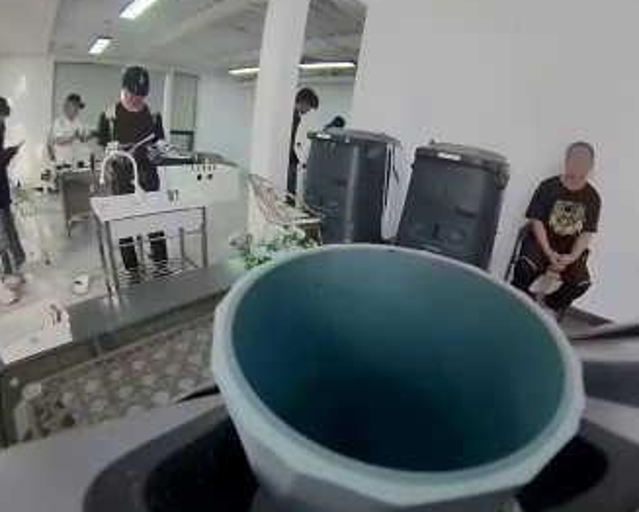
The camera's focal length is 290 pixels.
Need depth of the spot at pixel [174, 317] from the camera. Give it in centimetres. roughly 53.6 centimetres
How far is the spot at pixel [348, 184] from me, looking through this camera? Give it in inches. roughly 77.8 inches
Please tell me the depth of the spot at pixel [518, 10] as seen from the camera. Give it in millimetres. roughly 1544 millimetres
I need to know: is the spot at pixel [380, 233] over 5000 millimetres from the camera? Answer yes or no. no
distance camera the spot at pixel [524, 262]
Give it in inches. roughly 65.4 inches
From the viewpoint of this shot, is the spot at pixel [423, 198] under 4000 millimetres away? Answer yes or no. yes
